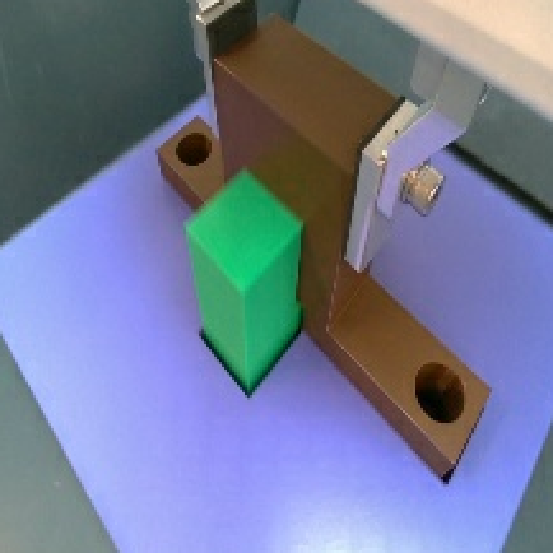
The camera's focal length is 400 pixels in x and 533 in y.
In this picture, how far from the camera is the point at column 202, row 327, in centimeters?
About 18.0 centimeters.
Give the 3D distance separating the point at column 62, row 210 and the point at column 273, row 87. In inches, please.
About 5.6 inches.
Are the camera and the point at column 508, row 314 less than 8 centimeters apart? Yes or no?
No.
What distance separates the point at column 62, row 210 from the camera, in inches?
About 8.3 inches.
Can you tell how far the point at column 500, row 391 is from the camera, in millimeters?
About 174 millimeters.
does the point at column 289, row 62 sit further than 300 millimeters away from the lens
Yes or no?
No.
